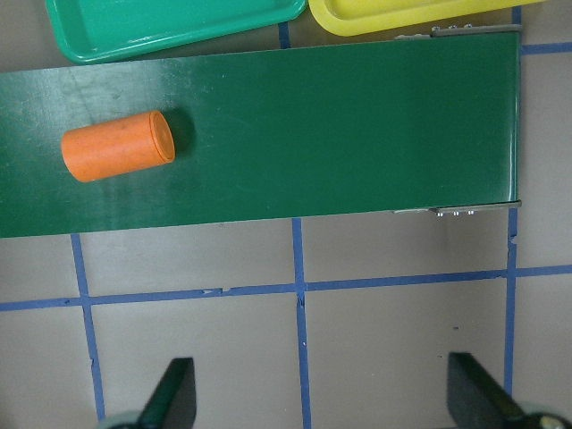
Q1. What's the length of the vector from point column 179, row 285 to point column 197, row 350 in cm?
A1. 8.2 cm

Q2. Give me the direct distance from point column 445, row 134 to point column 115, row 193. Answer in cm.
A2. 30.5 cm

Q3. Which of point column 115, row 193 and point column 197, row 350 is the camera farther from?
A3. point column 197, row 350

